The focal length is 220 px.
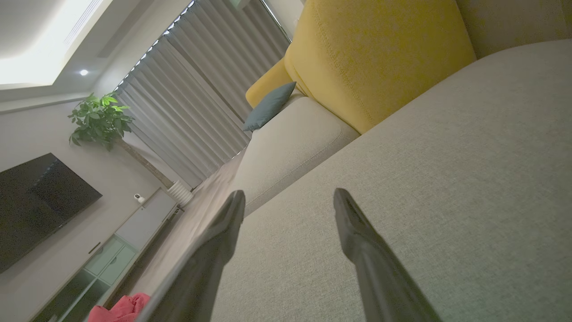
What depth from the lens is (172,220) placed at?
3245 mm

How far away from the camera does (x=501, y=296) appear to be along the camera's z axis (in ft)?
0.47

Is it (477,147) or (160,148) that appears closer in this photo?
(477,147)

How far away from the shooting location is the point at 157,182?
3.64 meters

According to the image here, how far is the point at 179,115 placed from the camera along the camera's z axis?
12.412 ft

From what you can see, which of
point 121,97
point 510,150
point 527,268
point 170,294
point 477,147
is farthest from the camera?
point 121,97

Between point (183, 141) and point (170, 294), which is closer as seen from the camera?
point (170, 294)

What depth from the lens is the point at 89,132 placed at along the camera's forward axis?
9.475ft

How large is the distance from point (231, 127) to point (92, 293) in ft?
9.44

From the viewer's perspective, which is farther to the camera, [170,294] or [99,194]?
[99,194]

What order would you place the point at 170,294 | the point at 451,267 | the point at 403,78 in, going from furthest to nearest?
1. the point at 403,78
2. the point at 451,267
3. the point at 170,294

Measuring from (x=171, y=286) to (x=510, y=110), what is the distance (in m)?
0.36

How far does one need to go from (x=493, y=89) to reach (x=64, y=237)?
324.1 centimetres

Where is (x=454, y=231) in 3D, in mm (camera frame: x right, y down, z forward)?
(148, 47, 191)

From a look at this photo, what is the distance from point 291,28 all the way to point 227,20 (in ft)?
4.11

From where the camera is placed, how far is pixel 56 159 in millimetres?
2415

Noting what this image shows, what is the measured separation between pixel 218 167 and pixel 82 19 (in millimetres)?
2659

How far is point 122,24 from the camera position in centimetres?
299.9

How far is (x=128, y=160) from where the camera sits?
11.126 feet

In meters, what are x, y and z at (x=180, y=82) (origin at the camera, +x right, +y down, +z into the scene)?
(-1.733, -1.573, 3.565)

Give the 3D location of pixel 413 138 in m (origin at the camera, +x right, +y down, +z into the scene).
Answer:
(0.187, -0.060, 0.323)

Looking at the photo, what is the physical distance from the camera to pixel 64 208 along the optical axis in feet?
7.28

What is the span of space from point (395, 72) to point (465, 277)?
0.49 metres
